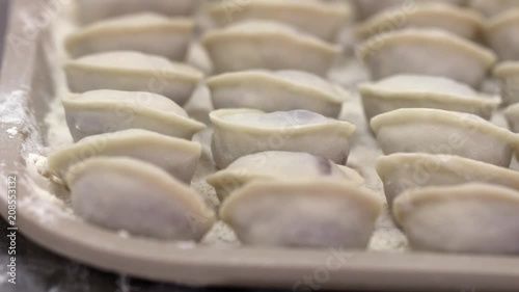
The dumpling seen at [303, 214] has a depth from the camera of 50.2 centimeters.
Lengthwise, the dumpling seen at [303, 214] comes in at around 7.3 centimeters.
